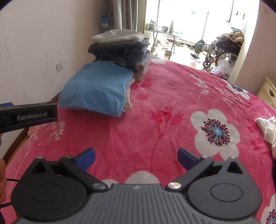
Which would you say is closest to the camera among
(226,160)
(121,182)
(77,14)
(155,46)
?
(121,182)

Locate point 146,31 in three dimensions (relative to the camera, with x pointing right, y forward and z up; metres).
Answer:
(0.160, 1.711, 1.358)

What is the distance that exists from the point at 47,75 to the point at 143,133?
993mm

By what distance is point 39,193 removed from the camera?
0.040 meters

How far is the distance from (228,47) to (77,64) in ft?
6.923

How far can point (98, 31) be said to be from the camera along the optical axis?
45.97 inches

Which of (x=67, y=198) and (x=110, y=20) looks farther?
(x=110, y=20)

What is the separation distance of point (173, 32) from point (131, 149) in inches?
82.37

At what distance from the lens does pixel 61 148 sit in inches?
10.74

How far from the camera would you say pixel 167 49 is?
2229 mm

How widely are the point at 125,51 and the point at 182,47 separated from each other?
2749 mm

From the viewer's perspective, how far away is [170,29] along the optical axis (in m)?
1.611

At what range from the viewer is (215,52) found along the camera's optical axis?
5.667ft

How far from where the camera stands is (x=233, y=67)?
138.1 cm

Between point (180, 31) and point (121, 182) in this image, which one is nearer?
point (121, 182)

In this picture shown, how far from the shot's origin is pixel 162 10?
1.836m

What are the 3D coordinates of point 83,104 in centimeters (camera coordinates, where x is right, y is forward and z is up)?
(-13.6, 30.5, 3.3)
